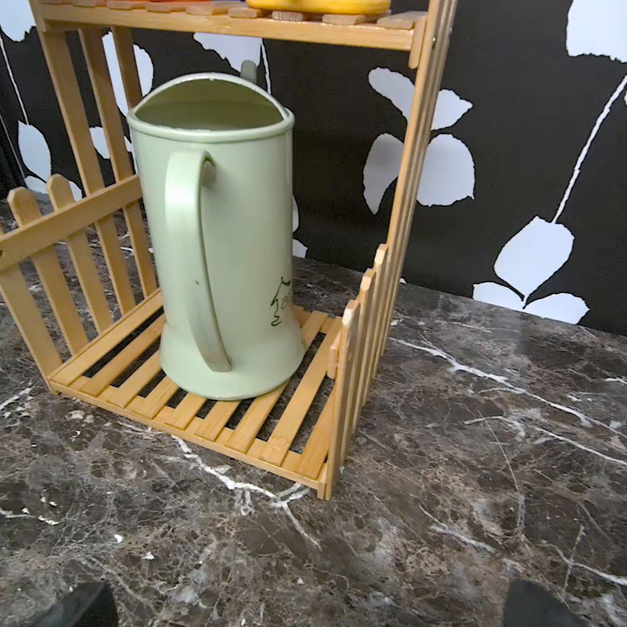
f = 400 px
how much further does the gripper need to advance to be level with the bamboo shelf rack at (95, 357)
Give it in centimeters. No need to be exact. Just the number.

30

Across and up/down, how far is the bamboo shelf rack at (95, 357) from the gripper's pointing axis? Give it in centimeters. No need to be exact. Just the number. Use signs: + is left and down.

[21, 8]

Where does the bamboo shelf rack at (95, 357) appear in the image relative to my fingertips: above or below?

above

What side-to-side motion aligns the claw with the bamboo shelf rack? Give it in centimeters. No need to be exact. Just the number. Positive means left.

21

